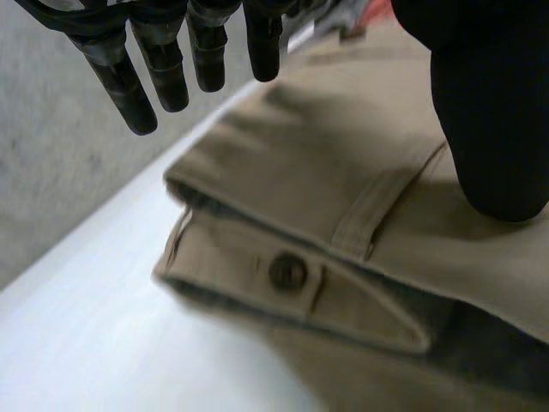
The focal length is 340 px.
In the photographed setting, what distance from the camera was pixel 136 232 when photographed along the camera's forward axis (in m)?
0.40

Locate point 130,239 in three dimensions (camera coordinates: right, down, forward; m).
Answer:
(-0.168, 0.035, 0.390)

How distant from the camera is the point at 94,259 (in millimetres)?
403

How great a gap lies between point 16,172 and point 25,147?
1.79 inches

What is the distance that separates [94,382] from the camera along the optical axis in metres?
0.23

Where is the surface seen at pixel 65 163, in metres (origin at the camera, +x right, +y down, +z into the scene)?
(-0.377, -0.082, 0.600)

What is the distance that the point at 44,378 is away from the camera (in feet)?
0.83

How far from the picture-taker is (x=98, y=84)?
632mm

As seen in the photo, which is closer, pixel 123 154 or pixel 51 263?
pixel 51 263

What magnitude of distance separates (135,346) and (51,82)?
55.1 centimetres

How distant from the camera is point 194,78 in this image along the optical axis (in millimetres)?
760

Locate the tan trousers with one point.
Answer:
[343,197]

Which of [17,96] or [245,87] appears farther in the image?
[245,87]

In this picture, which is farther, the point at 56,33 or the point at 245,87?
the point at 245,87

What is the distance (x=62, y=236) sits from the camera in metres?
0.60

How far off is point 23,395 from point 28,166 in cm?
44.4

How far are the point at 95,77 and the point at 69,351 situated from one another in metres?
0.54

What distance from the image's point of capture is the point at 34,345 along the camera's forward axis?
1.000 ft
